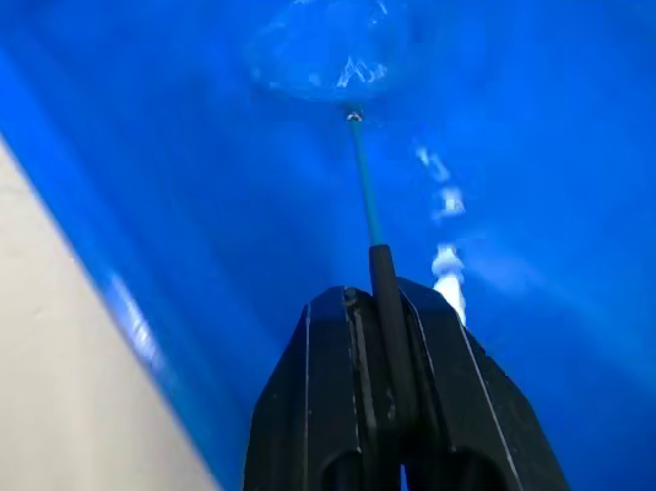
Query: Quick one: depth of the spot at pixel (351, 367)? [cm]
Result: 6 centimetres.
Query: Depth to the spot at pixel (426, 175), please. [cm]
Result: 16 centimetres.
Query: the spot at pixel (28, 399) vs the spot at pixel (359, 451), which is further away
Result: The spot at pixel (28, 399).
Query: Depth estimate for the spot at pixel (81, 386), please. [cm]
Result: 16 centimetres.
